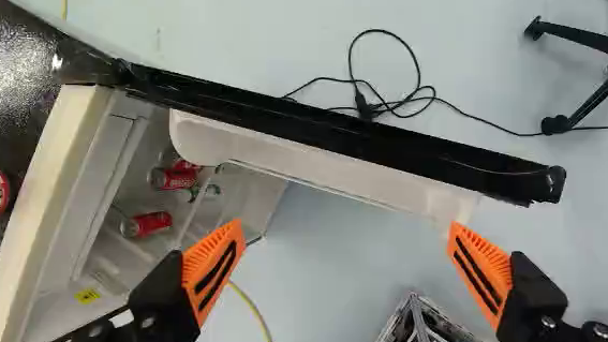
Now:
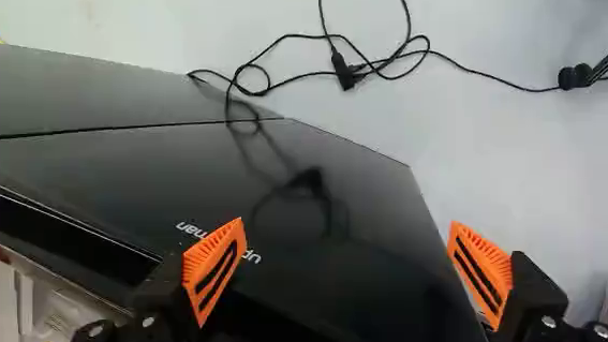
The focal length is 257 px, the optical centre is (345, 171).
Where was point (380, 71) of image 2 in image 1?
[393, 110]
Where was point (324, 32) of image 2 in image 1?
[351, 78]
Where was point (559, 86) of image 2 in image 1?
[542, 132]
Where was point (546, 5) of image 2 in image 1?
[527, 70]
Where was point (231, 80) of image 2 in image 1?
hidden
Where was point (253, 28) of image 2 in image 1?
[293, 70]
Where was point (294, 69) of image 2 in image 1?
[323, 103]
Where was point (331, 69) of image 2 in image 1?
[354, 105]
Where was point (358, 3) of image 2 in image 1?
[379, 59]
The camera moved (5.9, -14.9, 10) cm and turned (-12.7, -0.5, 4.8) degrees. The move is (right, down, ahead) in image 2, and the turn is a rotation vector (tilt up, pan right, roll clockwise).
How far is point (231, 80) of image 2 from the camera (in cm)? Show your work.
Match in image 1: hidden, so can't triangulate
Estimated depth ≈ 93.6 cm
